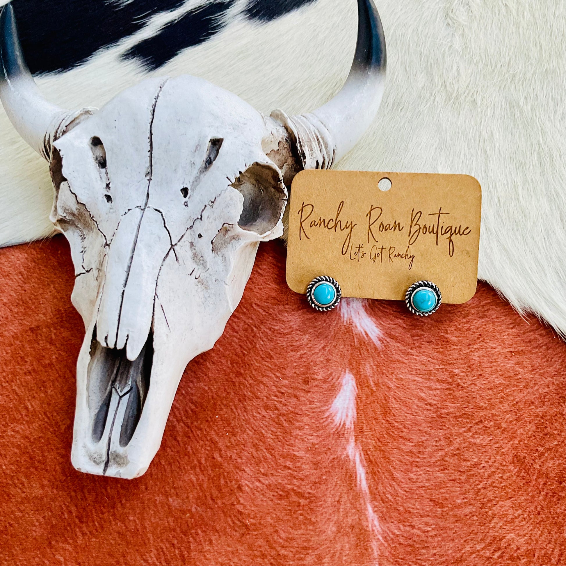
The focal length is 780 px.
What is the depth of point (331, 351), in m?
0.351
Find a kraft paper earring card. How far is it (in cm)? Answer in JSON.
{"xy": [385, 233], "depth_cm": 35.5}
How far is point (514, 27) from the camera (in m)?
0.396
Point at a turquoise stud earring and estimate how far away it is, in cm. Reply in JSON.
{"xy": [324, 293], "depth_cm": 34.8}
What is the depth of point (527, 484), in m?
0.335
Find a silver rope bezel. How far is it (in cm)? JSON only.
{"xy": [315, 286], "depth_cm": 35.0}
